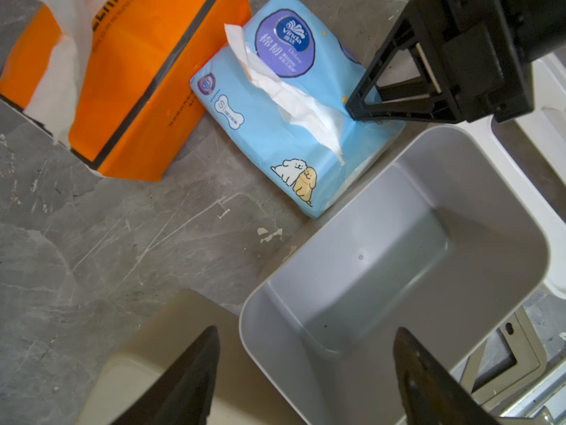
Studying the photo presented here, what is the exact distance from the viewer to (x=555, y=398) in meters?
0.224

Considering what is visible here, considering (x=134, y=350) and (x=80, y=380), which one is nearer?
(x=134, y=350)

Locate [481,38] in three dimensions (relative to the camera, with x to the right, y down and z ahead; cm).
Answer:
(9.7, -7.9, 10.4)

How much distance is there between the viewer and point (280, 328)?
208 mm

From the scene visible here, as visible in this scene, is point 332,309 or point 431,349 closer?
point 431,349

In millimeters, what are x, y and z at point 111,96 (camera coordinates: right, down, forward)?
(-102, -66, 151)

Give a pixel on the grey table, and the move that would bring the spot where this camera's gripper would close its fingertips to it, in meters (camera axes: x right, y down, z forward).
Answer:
(70,239), offset (-0.204, -0.025, 0.143)

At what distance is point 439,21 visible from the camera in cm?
11.1

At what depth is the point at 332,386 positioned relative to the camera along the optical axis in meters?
0.209

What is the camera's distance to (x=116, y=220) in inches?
9.33

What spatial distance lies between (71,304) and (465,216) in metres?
0.369

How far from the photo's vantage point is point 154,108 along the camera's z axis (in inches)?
6.31

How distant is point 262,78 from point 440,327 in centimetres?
21.9

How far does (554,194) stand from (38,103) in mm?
412

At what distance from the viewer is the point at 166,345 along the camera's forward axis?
163 mm

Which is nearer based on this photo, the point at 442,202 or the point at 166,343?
the point at 166,343

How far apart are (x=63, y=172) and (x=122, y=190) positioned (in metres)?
0.055

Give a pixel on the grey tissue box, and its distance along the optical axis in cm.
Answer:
[402,258], 22.6 cm

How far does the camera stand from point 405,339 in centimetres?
8.0
